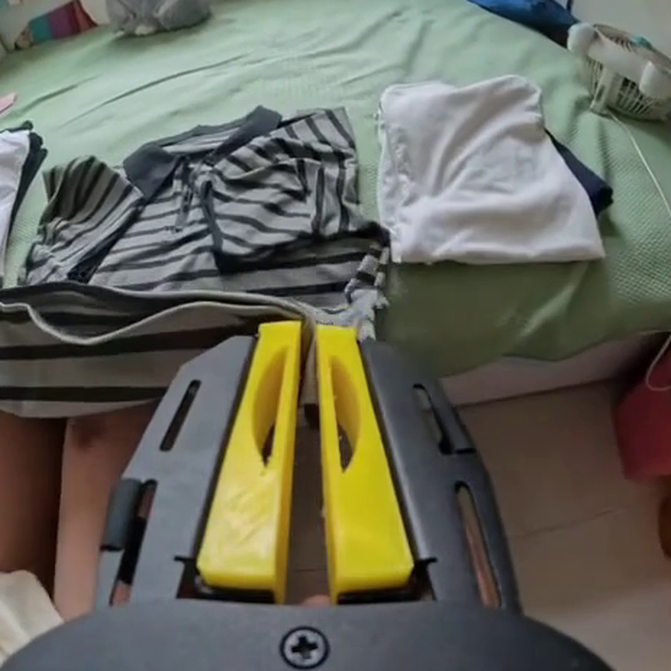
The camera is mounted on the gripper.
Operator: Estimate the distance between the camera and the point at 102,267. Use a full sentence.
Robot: The point at 102,267 is at a depth of 49 cm.
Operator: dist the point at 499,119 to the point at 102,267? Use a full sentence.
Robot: The distance from the point at 499,119 to the point at 102,267 is 58 cm.
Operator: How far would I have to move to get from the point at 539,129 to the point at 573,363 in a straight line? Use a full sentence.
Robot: The distance of the point at 539,129 from the point at 573,363 is about 44 cm.
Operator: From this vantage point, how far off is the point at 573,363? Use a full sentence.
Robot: Judging by eye, the point at 573,363 is 70 cm from the camera.
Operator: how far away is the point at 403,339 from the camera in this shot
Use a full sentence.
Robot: The point at 403,339 lies at roughly 44 cm from the camera.
